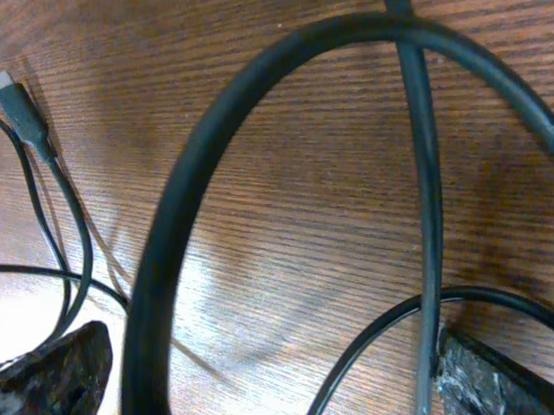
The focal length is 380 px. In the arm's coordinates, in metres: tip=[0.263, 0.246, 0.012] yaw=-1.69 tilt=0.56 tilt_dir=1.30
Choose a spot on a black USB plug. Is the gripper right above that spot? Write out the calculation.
Black USB plug: pixel (15, 99)
Spot straight below the gripper: (319, 297)
Gap right in the image ≈ -0.148 m
Gap up in the image ≈ 0.053 m
Image right, in the arm's axes = (cos(yaw), sin(yaw)) = (cos(-1.69), sin(-1.69)) = (-0.119, -0.993)
Image up, in the arm's axes = (-sin(yaw), cos(yaw)) = (0.993, -0.119)
Move = gap right * image right + gap up * image up = -0.148 * (-0.119, -0.993) + 0.053 * (0.993, -0.119) = (0.070, 0.141) m
New position = tip + move = (0.263, 0.246) + (0.070, 0.141) = (0.333, 0.387) m
Distance to move = sqrt(0.070^2 + 0.141^2) = 0.157 m
Lined up (within 0.02 m)? 0.157 >= 0.02, so no
